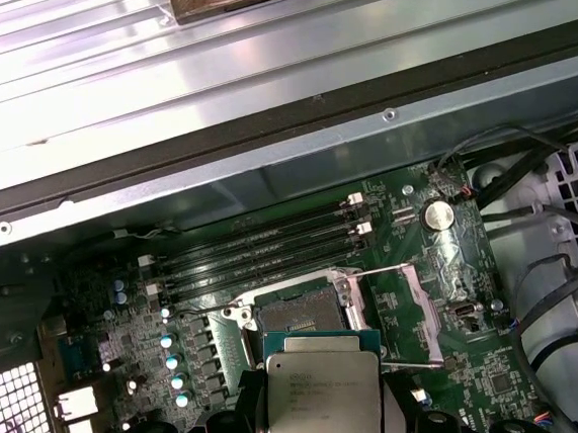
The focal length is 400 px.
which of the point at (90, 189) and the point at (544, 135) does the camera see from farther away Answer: point at (544, 135)
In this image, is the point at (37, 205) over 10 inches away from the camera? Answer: no
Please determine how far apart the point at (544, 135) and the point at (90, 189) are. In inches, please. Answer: 10.8
